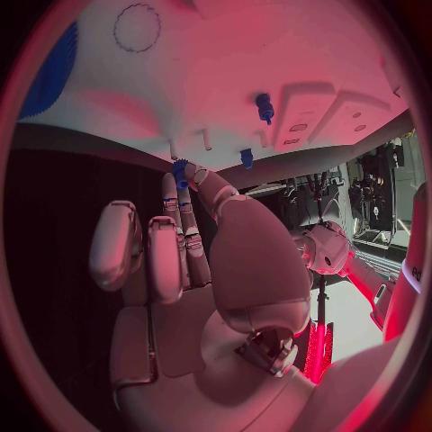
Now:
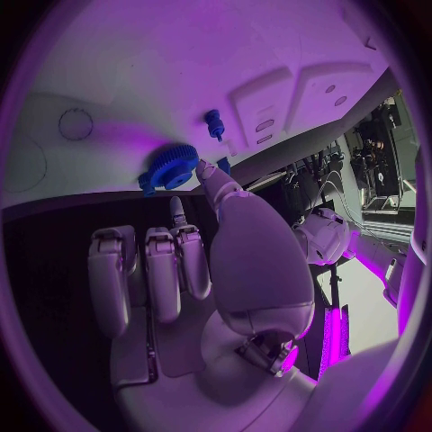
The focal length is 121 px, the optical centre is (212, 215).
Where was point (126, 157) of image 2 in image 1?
[165, 106]
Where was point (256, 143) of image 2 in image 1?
[283, 143]
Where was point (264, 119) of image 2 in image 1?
[300, 121]
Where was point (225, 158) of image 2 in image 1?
[249, 150]
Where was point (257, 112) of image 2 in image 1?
[299, 113]
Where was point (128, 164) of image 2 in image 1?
[162, 116]
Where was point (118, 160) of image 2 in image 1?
[155, 106]
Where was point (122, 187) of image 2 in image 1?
[143, 146]
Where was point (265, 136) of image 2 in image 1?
[293, 139]
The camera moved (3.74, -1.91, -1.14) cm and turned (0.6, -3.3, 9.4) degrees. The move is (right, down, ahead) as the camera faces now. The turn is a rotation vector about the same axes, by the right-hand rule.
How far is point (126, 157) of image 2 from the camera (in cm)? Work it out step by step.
Same point in image 1: (165, 106)
Lens distortion: too large to triangulate
Depth by eye ~ 9.4 cm
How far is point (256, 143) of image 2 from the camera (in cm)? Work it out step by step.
Same point in image 1: (283, 143)
Lens distortion: too large to triangulate
Depth by eye ~ 16.6 cm
